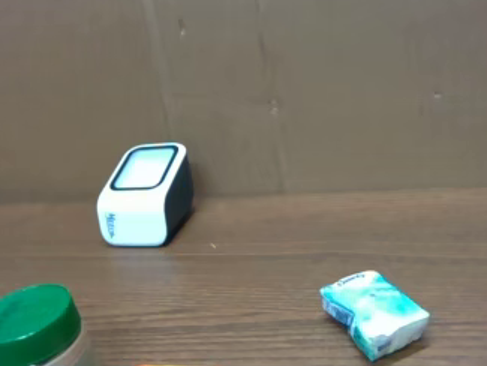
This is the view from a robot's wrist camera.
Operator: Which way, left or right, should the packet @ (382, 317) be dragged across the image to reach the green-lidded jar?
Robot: Left
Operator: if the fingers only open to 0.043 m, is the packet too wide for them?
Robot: Yes
